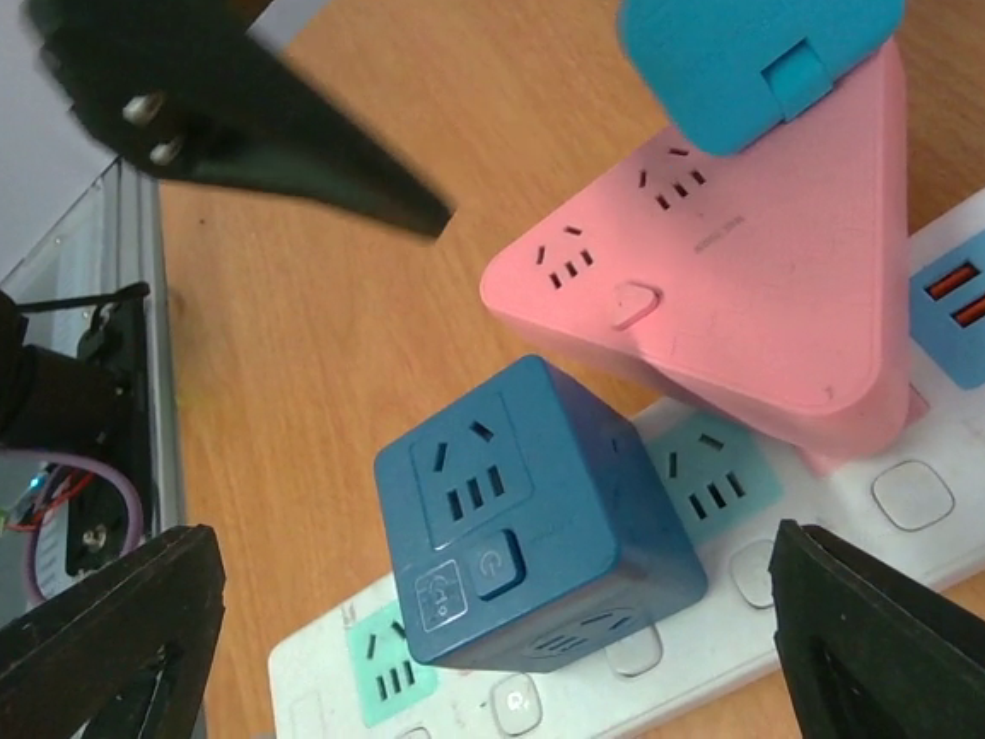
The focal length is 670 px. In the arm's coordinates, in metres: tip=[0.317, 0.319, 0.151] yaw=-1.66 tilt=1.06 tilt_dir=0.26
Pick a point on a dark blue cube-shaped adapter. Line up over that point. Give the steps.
Dark blue cube-shaped adapter: at (538, 541)
Spot straight below the gripper: (715, 625)
Offset right in the picture ≈ -0.020 m
Offset up in the picture ≈ 0.013 m
Picture right, in the arm's axes = (cos(yaw), sin(yaw)) = (cos(-1.66), sin(-1.66)) = (-0.089, -0.996)
Picture up, in the arm's axes = (-sin(yaw), cos(yaw)) = (0.996, -0.089)
Move = offset right × picture right + offset up × picture up = -0.020 × (-0.089, -0.996) + 0.013 × (0.996, -0.089) = (0.015, 0.019) m
Target = tip + move = (0.317, 0.319) + (0.015, 0.019) = (0.332, 0.338) m
Distance to move = √(0.015² + 0.019²) = 0.024 m
Lined up before moving (within 0.02 m)? 0.024 ≥ 0.02, so no
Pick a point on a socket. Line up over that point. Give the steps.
Socket: at (743, 282)
Spot straight below the gripper: (715, 625)
Offset right in the picture ≈ 0.030 m
Offset up in the picture ≈ 0.079 m
Picture right, in the arm's axes = (cos(yaw), sin(yaw)) = (cos(-1.66), sin(-1.66)) = (-0.089, -0.996)
Picture up, in the arm's axes = (-sin(yaw), cos(yaw)) = (0.996, -0.089)
Move = offset right × picture right + offset up × picture up = 0.030 × (-0.089, -0.996) + 0.079 × (0.996, -0.089) = (0.076, -0.037) m
Target = tip + move = (0.317, 0.319) + (0.076, -0.037) = (0.393, 0.282) m
Distance to move = √(0.076² + (-0.037)²) = 0.085 m
Lined up before moving (within 0.02 m)? 0.085 ≥ 0.02, so no
